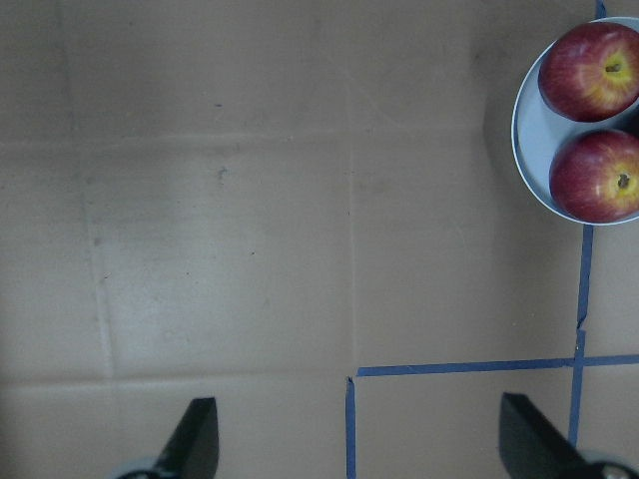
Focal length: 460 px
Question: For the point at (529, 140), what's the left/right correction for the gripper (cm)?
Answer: right by 18.0

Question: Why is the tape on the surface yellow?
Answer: It isn't yellow; it's blue.

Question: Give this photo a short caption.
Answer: Fruit on a taped brown surface

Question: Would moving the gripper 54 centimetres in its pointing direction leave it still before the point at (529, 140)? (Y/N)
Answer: N

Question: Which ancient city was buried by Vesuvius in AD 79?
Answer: Pompeii was buried when Mount Vesuvius erupted in AD 79.

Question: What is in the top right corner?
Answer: It's a pale dish holding red apples.

